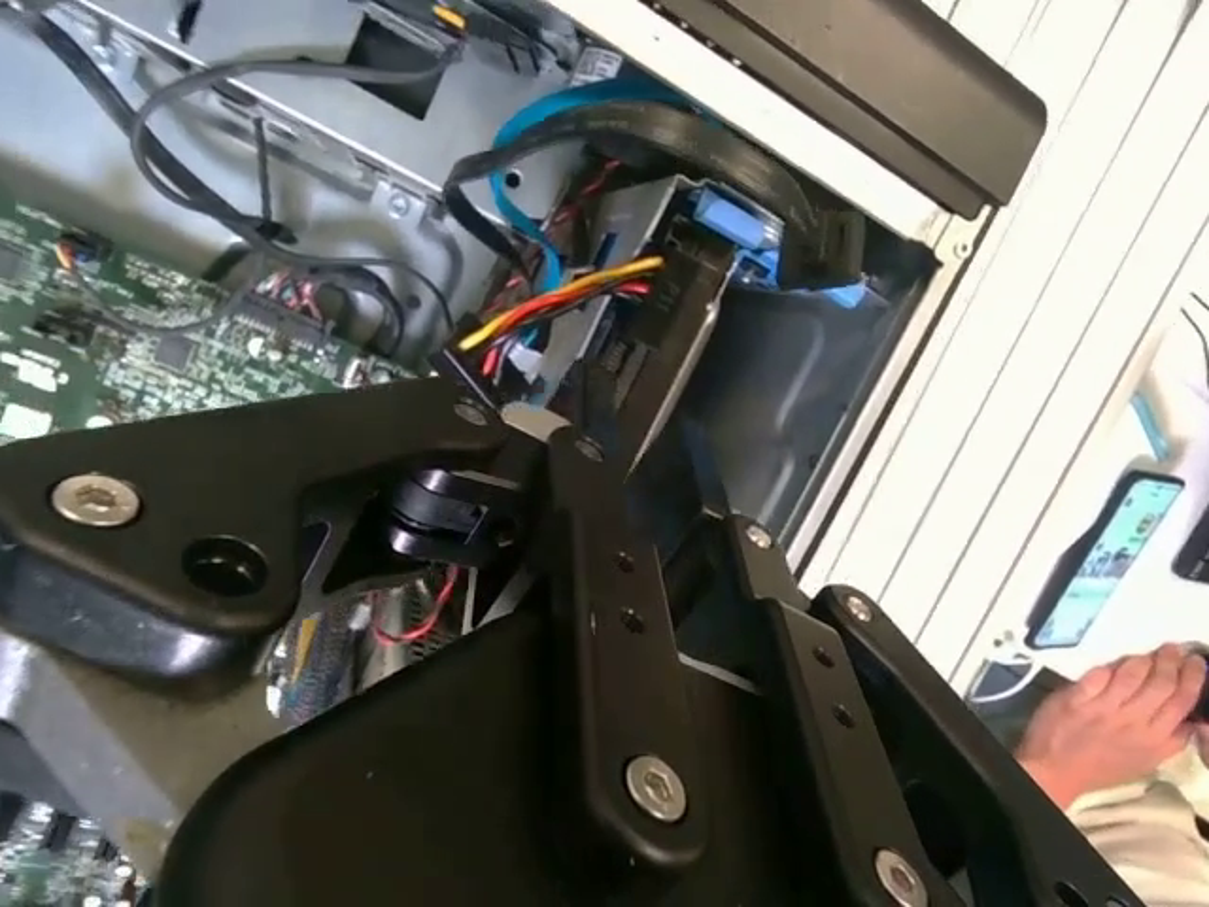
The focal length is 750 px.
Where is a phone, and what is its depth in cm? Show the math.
Location: (1085, 577)
Edge pixels: (1039, 648), (1153, 475)
Size in the image = sqrt((1153 - 1039)^2 + (648 - 475)^2) = 207 px
Physical size ≈ 16.2 cm
Distance = focal length * physical size / size in the image = 750 * 16.2 / 207 = 58.7 cm
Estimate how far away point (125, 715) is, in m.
0.061
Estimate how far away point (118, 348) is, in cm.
27.3
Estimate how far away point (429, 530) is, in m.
0.103
